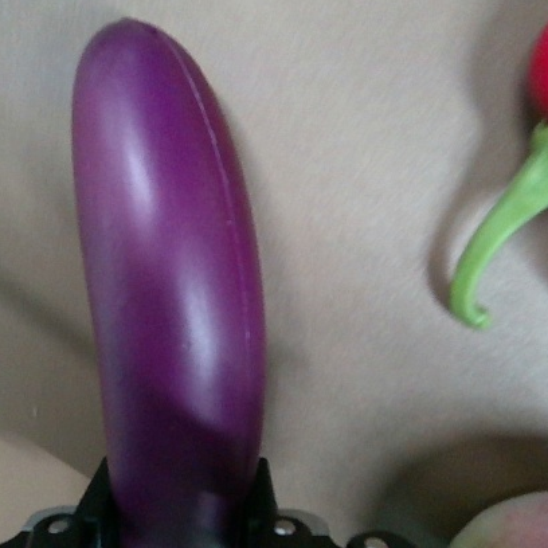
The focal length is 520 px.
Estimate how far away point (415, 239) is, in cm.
13.5
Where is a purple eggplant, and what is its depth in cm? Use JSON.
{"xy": [173, 274], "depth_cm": 10.1}
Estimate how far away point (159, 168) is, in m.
0.097
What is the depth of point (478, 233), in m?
0.127
